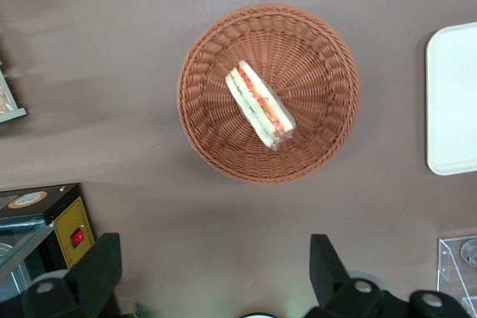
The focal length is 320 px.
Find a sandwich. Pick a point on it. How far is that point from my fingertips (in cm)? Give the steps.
Where the fingertips would meet: at (218, 238), depth ≈ 16.3 cm
Sandwich: at (260, 105), depth ≈ 48.2 cm
Forward = object depth - fingertip depth = 48.2 - 16.3 = 31.9 cm
Right of the fingertips ≈ 4.0 cm
Down from the fingertips ≈ -9.8 cm
Distance = √(forward² + right² + down²) = √(31.9² + 4.0² + (-9.8)²) = 33.6 cm
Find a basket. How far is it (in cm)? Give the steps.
Location: (322, 74)
Edges: (177, 93), (359, 93)
Size in pixels = 359 - 177 = 182 px
Physical size ≈ 29.1 cm
Depth = focal length · physical size / size in pixels = 320 · 29.1 / 182 = 51.2 cm
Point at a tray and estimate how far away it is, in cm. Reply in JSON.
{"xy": [468, 97], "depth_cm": 56.2}
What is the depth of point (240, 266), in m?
0.678
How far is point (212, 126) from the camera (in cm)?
57.5
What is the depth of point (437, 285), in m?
0.677
